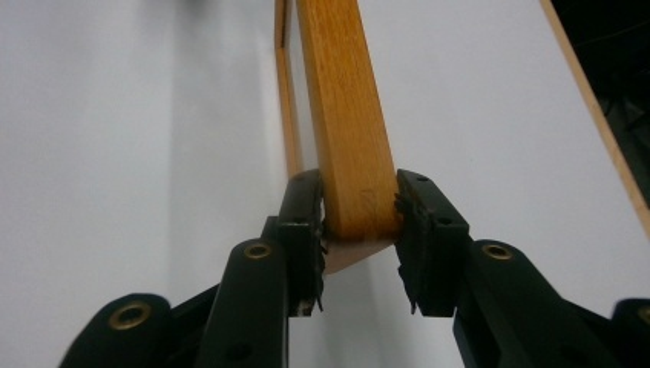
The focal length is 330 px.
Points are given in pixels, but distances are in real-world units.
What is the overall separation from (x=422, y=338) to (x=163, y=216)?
17.2 centimetres

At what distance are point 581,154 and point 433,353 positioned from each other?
0.255 metres

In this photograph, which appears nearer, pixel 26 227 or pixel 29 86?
pixel 26 227

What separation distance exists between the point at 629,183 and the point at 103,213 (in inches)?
18.35

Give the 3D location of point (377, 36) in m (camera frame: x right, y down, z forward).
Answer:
(0.047, -0.129, 0.290)

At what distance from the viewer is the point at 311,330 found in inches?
7.45

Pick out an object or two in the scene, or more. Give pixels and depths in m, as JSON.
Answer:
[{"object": "wooden bar", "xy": [341, 98], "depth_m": 0.105}]

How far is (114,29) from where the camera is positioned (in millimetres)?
217

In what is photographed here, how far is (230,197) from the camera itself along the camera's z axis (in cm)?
20.2

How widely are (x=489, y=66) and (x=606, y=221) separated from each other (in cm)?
17.7

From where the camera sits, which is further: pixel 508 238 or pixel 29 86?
pixel 508 238

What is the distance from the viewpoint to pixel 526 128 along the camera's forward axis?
1.015 ft

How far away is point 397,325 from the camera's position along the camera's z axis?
205 mm

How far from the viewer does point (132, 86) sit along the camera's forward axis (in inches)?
8.15

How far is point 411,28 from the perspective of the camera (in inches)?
12.15

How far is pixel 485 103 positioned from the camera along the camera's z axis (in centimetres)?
30.4

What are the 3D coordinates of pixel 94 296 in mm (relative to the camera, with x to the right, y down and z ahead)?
(-114, 56, 164)

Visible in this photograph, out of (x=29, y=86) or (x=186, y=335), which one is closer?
(x=186, y=335)
